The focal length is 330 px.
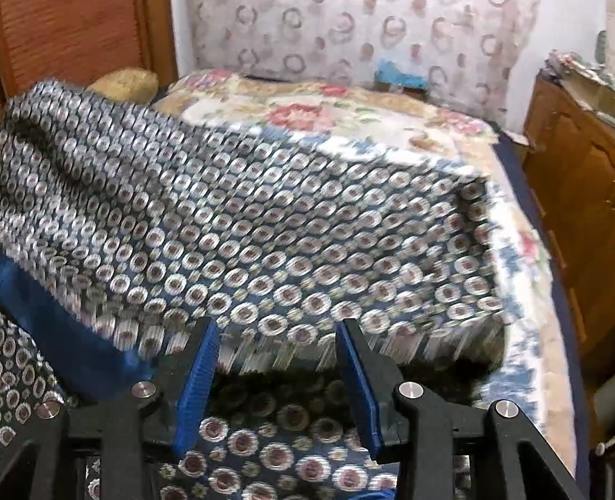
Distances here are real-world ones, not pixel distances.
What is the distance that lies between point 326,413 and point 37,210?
13.47 inches

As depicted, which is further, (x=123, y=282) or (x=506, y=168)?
(x=506, y=168)

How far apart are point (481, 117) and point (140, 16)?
6.639 ft

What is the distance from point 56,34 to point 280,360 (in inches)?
48.31

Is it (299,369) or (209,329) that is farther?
(299,369)

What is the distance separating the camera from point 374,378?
87mm

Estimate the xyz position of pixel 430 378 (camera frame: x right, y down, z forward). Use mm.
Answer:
(81, 82, 195)

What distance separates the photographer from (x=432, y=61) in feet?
5.710

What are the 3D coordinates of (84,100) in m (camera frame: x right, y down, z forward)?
(-0.268, -0.185, 0.313)

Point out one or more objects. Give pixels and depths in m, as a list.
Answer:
- bed (387, 117): 1.233 m

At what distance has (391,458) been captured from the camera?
0.225ft

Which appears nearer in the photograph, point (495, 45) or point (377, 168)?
point (377, 168)

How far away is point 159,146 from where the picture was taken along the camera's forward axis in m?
0.323

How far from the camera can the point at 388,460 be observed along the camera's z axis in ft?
0.225

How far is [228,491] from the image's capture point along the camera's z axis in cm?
14.6

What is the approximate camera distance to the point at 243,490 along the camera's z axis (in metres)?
0.147

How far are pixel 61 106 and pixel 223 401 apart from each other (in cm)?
37.5

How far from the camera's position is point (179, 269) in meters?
0.249
